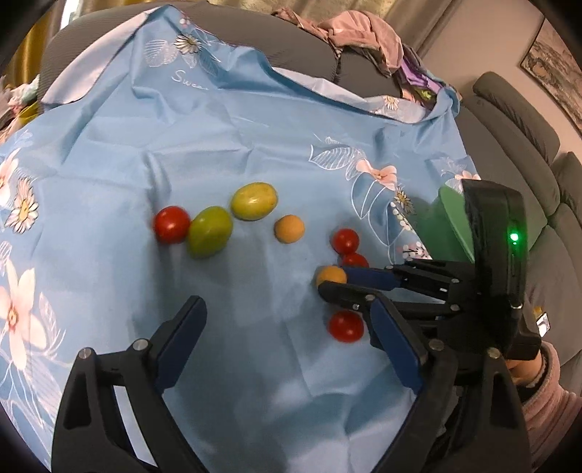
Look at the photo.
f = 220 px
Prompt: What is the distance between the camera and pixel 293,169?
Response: 26.6cm

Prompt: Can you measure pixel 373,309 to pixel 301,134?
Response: 31.3cm

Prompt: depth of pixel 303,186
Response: 26.6cm

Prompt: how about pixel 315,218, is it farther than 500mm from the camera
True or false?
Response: false

